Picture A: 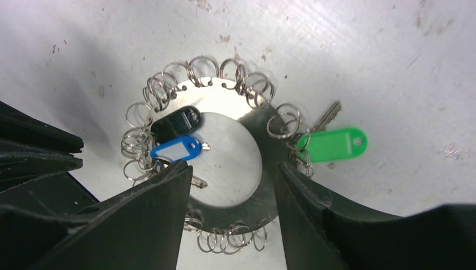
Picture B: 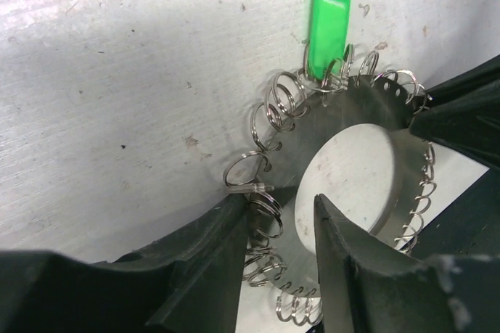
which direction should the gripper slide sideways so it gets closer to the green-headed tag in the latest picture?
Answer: right
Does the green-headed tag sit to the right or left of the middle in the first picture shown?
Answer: right
